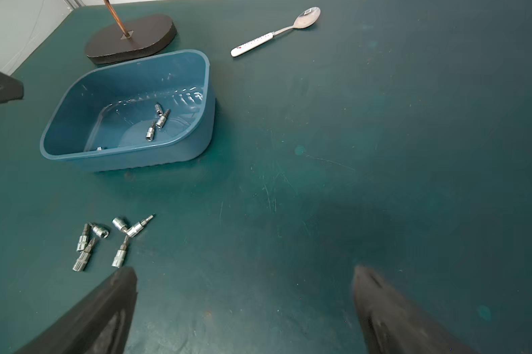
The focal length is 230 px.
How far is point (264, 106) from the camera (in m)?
0.359
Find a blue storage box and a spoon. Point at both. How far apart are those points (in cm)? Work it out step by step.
Blue storage box: at (104, 114), depth ≈ 42.0 cm
Spoon: at (308, 16), depth ≈ 43.8 cm
Gap across the image ≈ 42.4 cm
Depth gap = 43.8 - 42.0 = 1.8 cm
Distance = sqrt(gap across the image^2 + depth gap^2) = sqrt(42.4^2 + 1.8^2) = 42.4 cm
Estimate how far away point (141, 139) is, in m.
0.376
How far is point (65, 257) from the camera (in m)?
0.296
